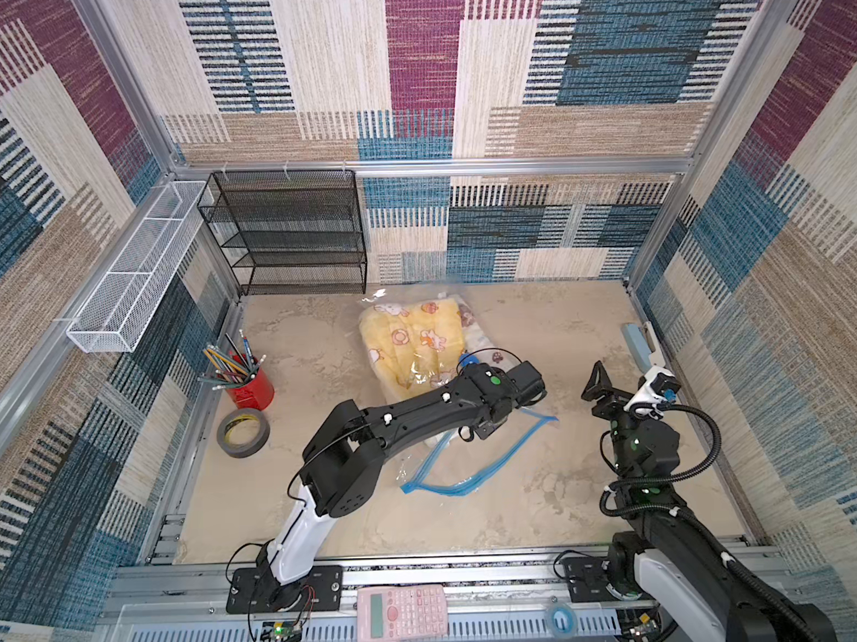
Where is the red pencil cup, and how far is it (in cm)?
(262, 393), 96.5 cm
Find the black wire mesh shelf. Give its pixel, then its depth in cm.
(275, 228), 110.7 cm
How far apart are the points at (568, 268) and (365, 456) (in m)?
0.963
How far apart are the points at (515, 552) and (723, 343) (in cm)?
63.2
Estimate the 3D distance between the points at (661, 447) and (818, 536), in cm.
37.7
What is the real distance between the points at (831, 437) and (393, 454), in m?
0.716
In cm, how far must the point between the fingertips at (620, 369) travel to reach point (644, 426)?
19.3
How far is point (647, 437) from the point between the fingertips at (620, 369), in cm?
20.8
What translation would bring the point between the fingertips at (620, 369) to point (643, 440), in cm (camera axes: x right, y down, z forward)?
-5.6, 8.7, -18.8
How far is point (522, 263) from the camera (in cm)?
122.0
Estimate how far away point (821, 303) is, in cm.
67.7
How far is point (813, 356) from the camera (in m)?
0.695
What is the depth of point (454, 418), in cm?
56.4
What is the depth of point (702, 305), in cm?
96.9
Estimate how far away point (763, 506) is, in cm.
81.3
